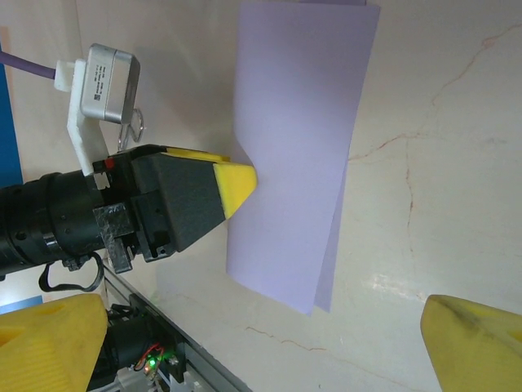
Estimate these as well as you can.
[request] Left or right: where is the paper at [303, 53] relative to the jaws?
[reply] right
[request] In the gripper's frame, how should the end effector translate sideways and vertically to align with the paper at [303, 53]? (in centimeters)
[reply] 2.5 centimeters to the right and 6.2 centimeters up
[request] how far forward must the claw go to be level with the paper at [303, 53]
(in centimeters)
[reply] 15.2 centimeters
